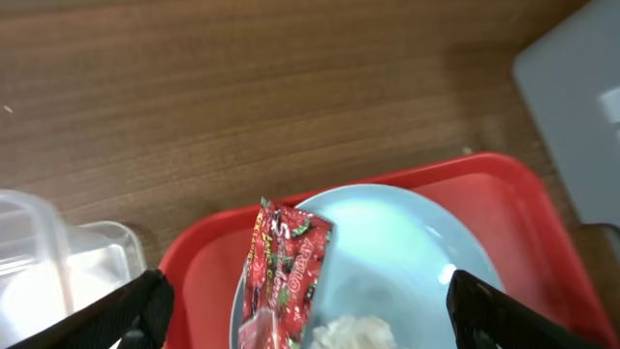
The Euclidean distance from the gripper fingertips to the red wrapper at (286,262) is 11 centimeters.
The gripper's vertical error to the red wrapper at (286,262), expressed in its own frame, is 6 centimeters down.
